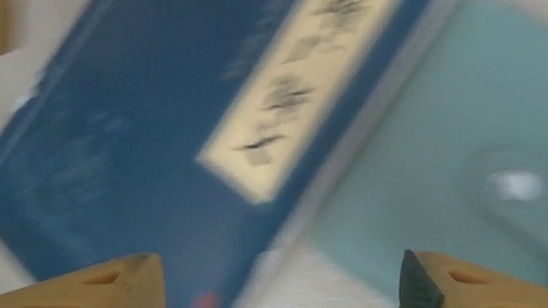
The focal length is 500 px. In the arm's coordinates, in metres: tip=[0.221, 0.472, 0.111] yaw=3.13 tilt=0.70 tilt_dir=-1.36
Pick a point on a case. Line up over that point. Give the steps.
Case: at (510, 164)
Where the gripper would land: (329, 243)
Offset right in the image ~ 0.060 m
Offset up in the image ~ 0.026 m
Image right, in the arm's axes = (cos(yaw), sin(yaw)) = (cos(3.13), sin(3.13)) = (-1.000, 0.012)
Image up, in the arm's axes = (-sin(yaw), cos(yaw)) = (-0.012, -1.000)
Move = offset right * image right + offset up * image up = 0.060 * (-1.000, 0.012) + 0.026 * (-0.012, -1.000) = (-0.060, -0.025) m
Target = tip + move = (0.221, 0.472) + (-0.060, -0.025) = (0.161, 0.447) m
Distance to move = sqrt((-0.060)**2 + (-0.025)**2) = 0.065 m
Lined up to begin with (within 0.02 m)? 0.065 >= 0.02, so no
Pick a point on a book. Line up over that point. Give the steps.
Book: at (172, 140)
Where the gripper would land: (329, 243)
Offset right in the image ~ -0.059 m
Offset up in the image ~ 0.037 m
Image right, in the arm's axes = (cos(yaw), sin(yaw)) = (cos(3.13), sin(3.13)) = (-1.000, 0.012)
Image up, in the arm's axes = (-sin(yaw), cos(yaw)) = (-0.012, -1.000)
Move = offset right * image right + offset up * image up = -0.059 * (-1.000, 0.012) + 0.037 * (-0.012, -1.000) = (0.059, -0.038) m
Target = tip + move = (0.221, 0.472) + (0.059, -0.038) = (0.280, 0.434) m
Distance to move = sqrt(0.059**2 + (-0.038)**2) = 0.070 m
Lined up to begin with (within 0.02 m)? 0.070 >= 0.02, so no
